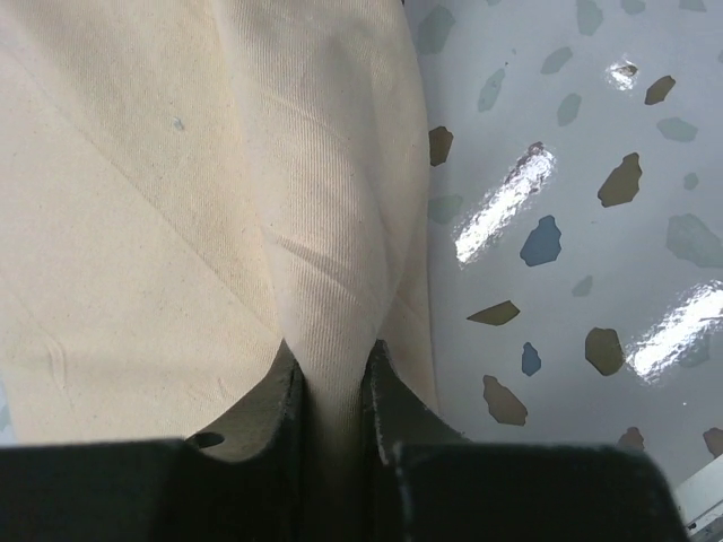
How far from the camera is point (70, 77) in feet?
0.643

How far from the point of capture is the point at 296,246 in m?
0.125

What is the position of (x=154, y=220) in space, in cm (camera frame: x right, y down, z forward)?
(-9.4, -2.4, 19.2)

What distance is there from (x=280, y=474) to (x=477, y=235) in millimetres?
114

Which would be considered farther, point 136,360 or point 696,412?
point 136,360

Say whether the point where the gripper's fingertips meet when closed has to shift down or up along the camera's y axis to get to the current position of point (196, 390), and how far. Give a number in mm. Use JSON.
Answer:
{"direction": "down", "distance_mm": 25}

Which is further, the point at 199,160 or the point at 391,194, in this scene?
the point at 199,160

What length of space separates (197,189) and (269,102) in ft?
0.210

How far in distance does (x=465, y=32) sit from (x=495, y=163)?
0.175ft

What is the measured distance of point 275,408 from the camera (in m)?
0.090

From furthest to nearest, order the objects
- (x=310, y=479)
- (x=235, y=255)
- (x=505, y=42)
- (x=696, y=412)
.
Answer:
(x=235, y=255)
(x=505, y=42)
(x=696, y=412)
(x=310, y=479)

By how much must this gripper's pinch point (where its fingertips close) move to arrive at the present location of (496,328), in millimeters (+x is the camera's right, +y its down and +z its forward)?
(55, -5, 14)

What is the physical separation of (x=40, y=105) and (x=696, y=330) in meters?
0.280

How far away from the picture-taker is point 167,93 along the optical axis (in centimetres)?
19.1

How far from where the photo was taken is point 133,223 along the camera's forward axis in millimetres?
194

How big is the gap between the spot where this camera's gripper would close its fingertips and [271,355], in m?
0.044

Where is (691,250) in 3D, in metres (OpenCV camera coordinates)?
(0.103, -0.008, 0.139)

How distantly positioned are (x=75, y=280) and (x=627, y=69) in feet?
0.787

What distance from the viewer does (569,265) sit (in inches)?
6.03

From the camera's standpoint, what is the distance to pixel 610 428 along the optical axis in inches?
5.79

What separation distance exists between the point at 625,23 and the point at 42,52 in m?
0.240

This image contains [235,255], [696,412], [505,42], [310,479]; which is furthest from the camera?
[235,255]

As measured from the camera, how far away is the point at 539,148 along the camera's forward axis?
0.518 ft

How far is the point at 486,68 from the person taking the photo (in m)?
0.166

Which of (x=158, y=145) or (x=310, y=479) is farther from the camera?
(x=158, y=145)

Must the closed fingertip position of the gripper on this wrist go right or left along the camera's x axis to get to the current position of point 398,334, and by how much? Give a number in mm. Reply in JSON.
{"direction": "right", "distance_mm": 19}

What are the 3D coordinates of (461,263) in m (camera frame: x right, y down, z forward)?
(0.035, -0.004, 0.168)
